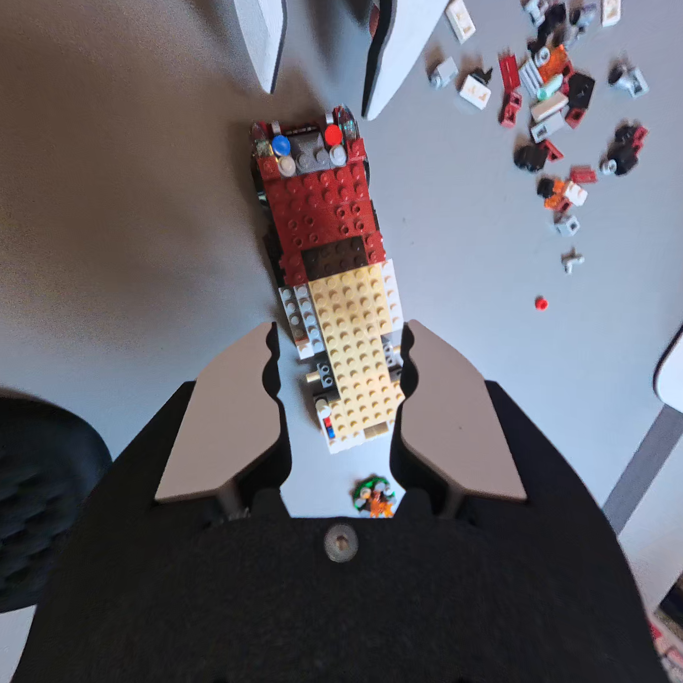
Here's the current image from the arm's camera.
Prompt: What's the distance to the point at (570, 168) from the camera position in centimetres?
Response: Roughly 18.8 centimeters

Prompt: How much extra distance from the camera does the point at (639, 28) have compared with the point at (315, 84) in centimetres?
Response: Roughly 2.7 centimeters

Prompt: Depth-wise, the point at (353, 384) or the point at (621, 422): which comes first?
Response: The point at (353, 384)

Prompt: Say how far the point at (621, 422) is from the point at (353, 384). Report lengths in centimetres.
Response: Roughly 26.4 centimeters

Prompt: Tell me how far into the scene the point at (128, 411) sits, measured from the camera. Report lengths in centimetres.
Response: Roughly 16.7 centimeters

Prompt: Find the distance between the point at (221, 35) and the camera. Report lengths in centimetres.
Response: Roughly 13.5 centimeters

